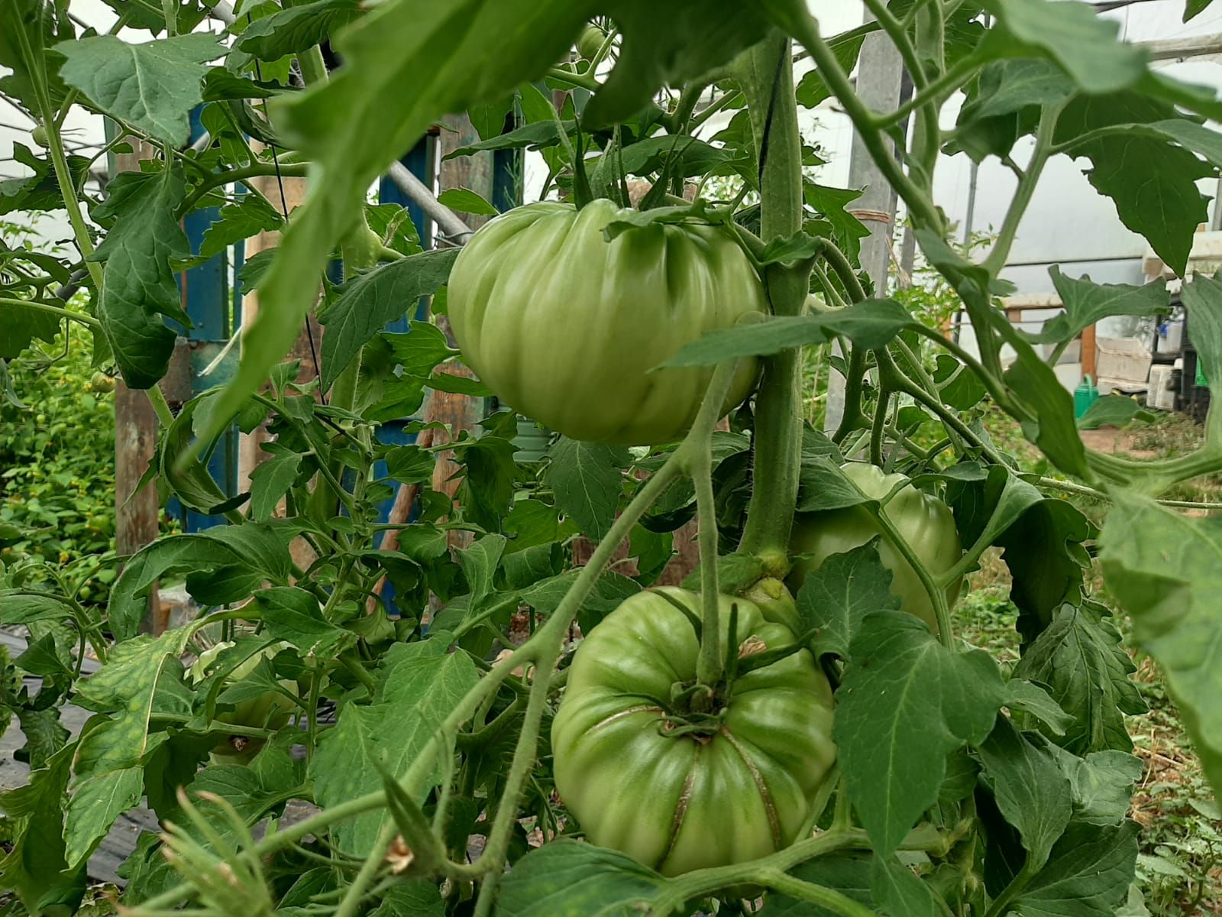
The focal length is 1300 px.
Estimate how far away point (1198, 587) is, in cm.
33.6
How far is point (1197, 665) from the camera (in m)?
0.33
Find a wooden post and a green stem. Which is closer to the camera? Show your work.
Wooden post: at (136, 442), depth ≈ 145.1 cm
Green stem: at (783, 302), depth ≈ 44.5 cm
Comparison: 44.5 < 145.1
Closer to the camera: green stem
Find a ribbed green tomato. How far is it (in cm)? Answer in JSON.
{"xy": [599, 317], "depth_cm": 41.1}
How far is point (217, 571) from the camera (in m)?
0.55
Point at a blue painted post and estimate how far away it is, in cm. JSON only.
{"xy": [207, 342], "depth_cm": 144.2}
